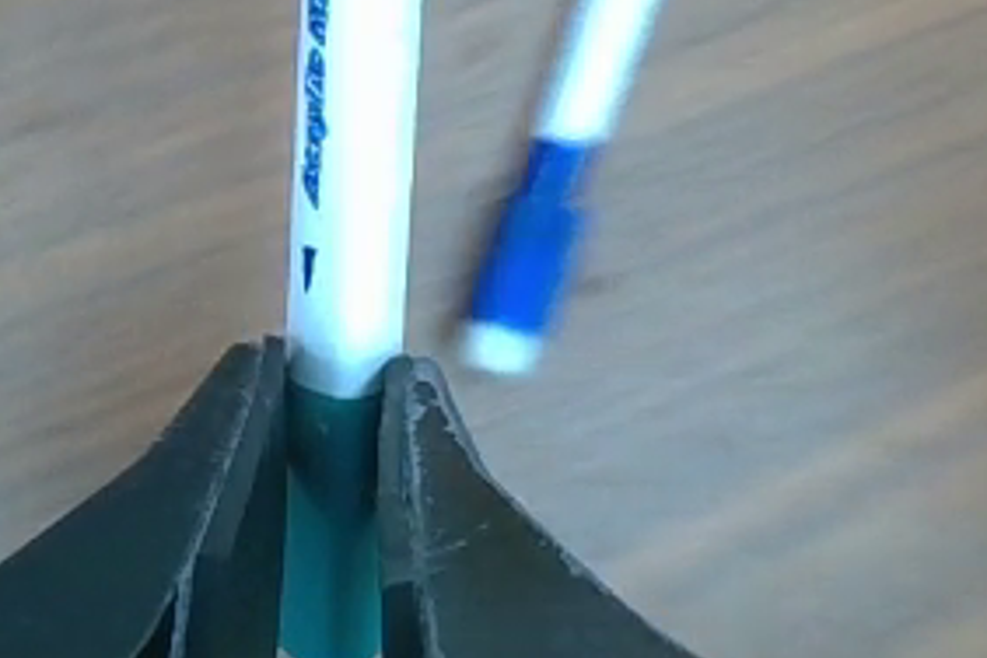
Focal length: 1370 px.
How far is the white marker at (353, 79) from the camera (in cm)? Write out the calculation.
True size ≈ 1.2 cm
Opposite edges: (294, 77), (413, 83)
Apparent size = √((413 - 294)² + (83 - 77)²) = 119 px
Depth = focal length · true size / apparent size = 1370 · 1.2 / 119 = 13.8 cm
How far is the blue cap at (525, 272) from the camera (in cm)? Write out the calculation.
True size ≈ 4.0 cm
Opposite edges: (489, 370), (573, 143)
Apparent size = √((573 - 489)² + (370 - 143)²) = 242 px
Depth = focal length · true size / apparent size = 1370 · 4.0 / 242 = 22.6 cm
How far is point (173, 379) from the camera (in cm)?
22.1
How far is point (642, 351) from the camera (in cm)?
23.5
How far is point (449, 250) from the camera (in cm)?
23.1
